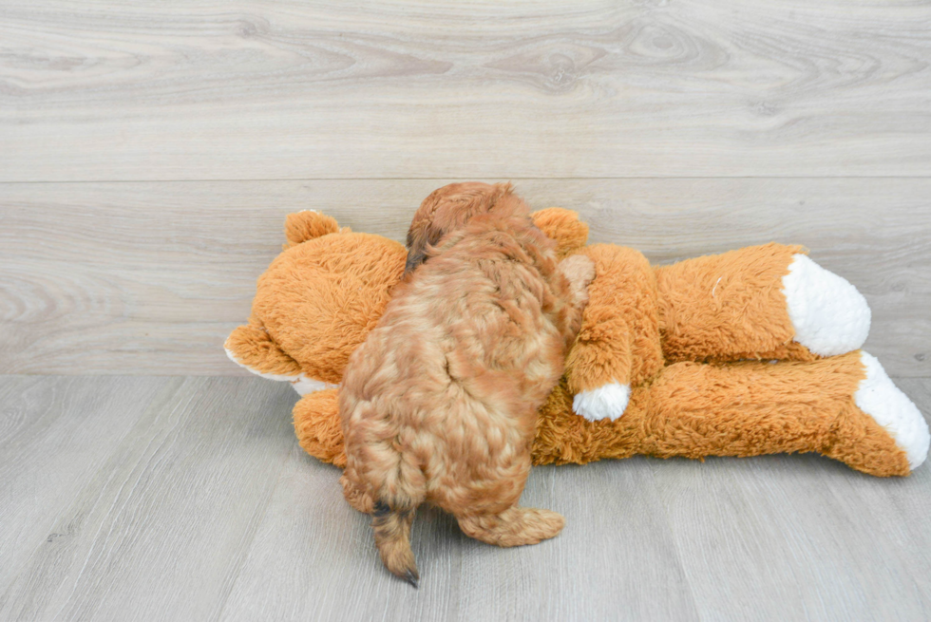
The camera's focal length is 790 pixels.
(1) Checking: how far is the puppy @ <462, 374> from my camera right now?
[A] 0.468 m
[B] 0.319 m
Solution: [A]
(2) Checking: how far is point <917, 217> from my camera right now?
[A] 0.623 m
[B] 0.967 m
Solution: [A]
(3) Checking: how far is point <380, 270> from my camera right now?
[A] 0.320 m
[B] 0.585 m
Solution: [B]
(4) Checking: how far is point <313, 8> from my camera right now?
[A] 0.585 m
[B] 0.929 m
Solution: [A]
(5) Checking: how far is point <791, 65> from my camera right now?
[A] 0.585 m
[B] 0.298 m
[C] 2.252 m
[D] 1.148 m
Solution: [A]
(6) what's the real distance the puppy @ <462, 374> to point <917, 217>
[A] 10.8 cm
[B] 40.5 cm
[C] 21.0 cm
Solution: [B]
